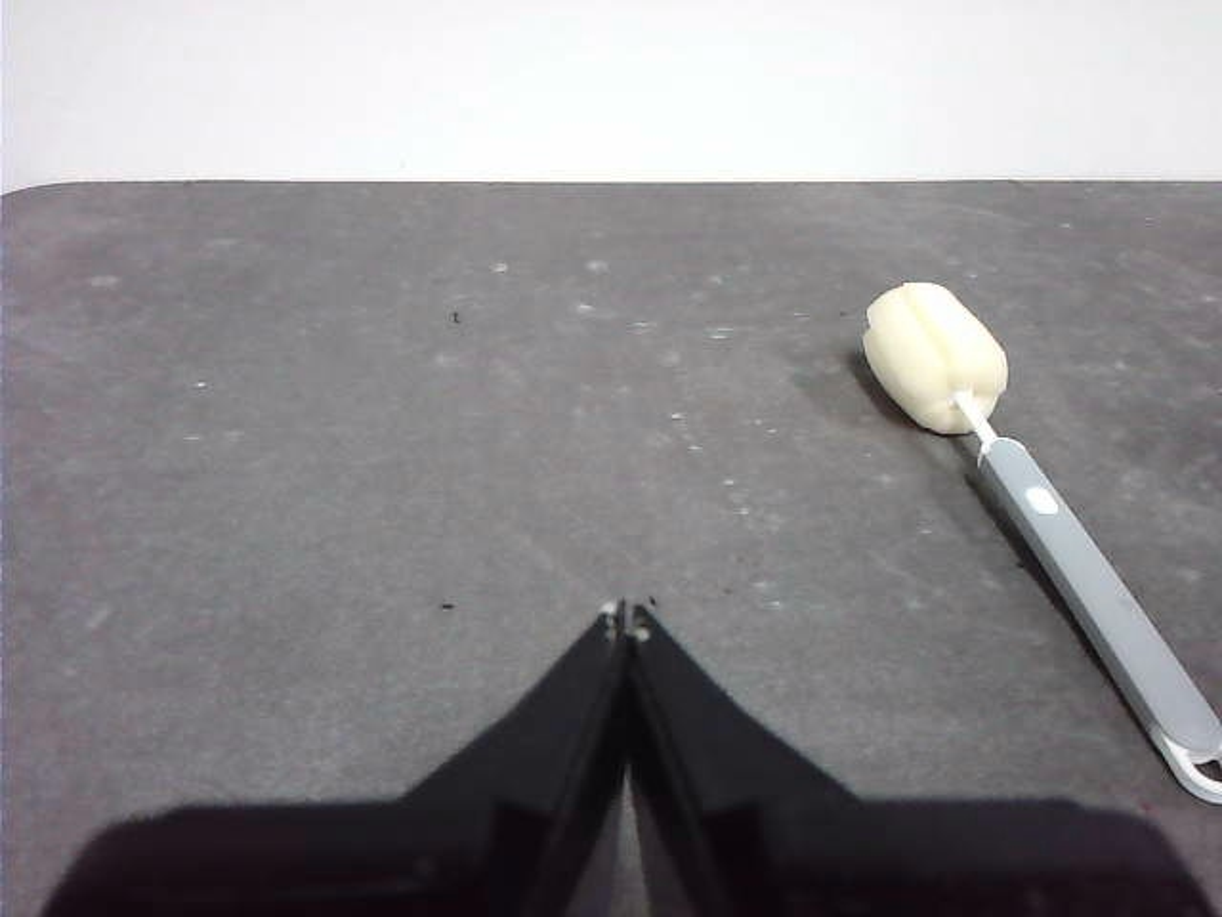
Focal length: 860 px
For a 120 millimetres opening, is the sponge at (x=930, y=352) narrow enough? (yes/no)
Yes
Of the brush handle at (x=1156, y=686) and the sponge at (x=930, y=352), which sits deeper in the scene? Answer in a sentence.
Looking at the brush handle at (x=1156, y=686) and the sponge at (x=930, y=352), the one further back is the sponge.
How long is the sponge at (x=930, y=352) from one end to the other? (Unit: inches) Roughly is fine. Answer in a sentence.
The longest measurement of the sponge at (x=930, y=352) is around 3 inches.
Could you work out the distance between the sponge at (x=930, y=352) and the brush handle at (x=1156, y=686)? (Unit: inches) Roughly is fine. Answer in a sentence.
The distance separating the sponge at (x=930, y=352) and the brush handle at (x=1156, y=686) is roughly 7 inches.
